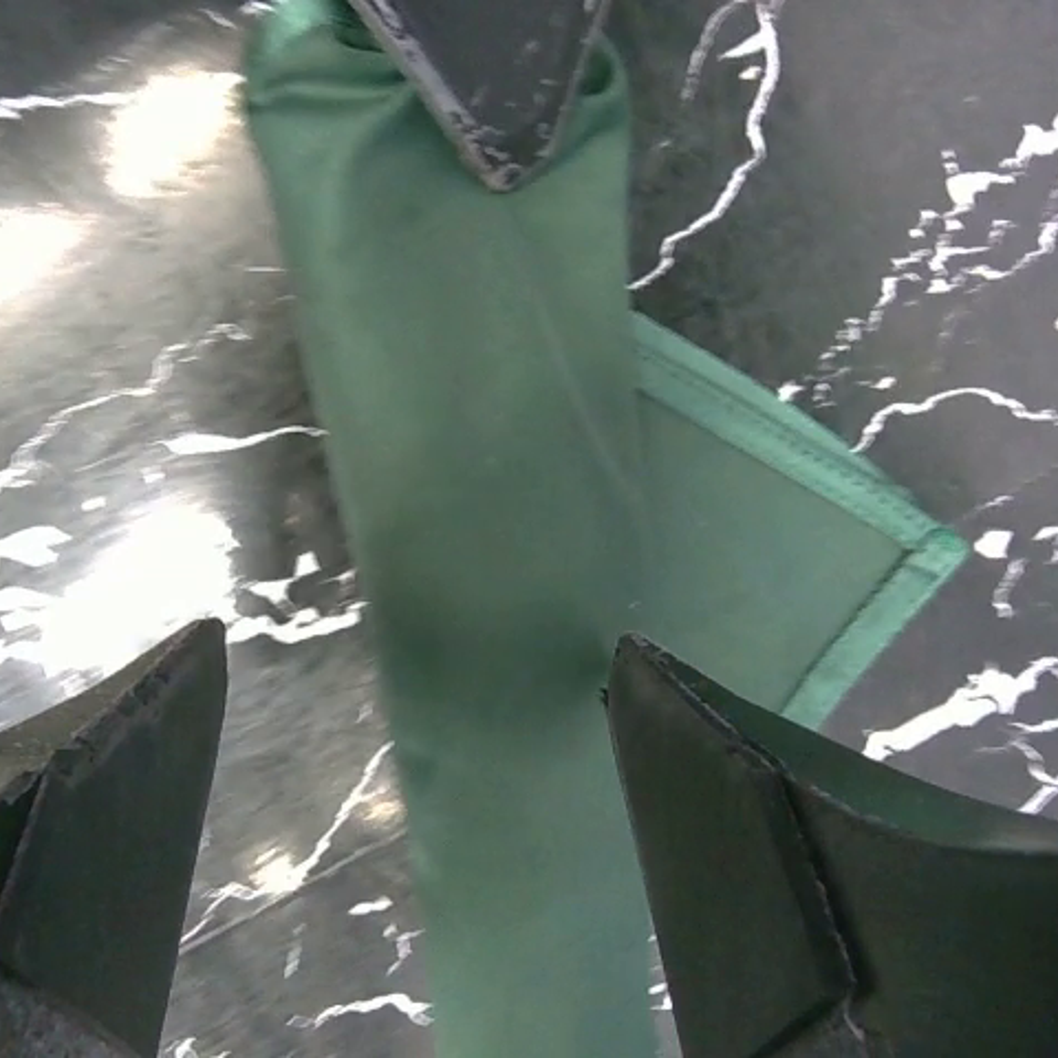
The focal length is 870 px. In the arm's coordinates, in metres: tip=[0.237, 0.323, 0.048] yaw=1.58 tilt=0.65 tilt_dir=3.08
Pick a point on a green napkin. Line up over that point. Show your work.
Green napkin: pixel (563, 483)
Going straight down, the gripper lands at: (400, 602)
Offset right in the picture ≈ 0.032 m
Offset up in the picture ≈ 0.025 m
Picture right, in the arm's axes = (cos(yaw), sin(yaw)) = (cos(1.58), sin(1.58)) = (-0.009, 1.000)
Picture up, in the arm's axes = (-sin(yaw), cos(yaw)) = (-1.000, -0.009)
Move = offset right × picture right + offset up × picture up = 0.032 × (-0.009, 1.000) + 0.025 × (-1.000, -0.009) = (-0.025, 0.032) m
New position = tip + move = (0.237, 0.323) + (-0.025, 0.032) = (0.212, 0.355) m
Distance to move = √((-0.025)² + 0.032²) = 0.041 m
Lined up already (within 0.02 m)? 0.041 ≥ 0.02, so no
